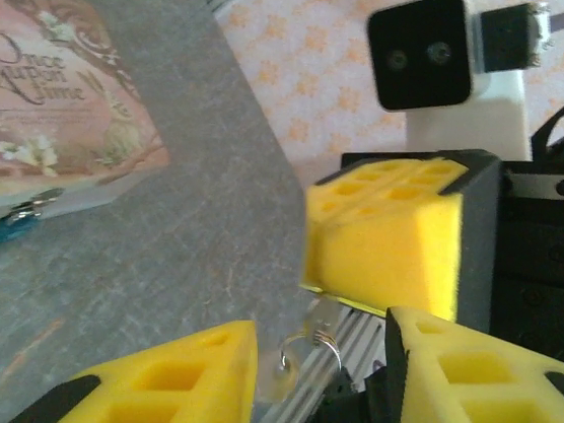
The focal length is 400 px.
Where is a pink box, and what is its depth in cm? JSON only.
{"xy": [74, 129], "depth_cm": 29.8}
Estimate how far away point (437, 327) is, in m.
0.080
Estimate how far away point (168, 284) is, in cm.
41.3
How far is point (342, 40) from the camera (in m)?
0.786
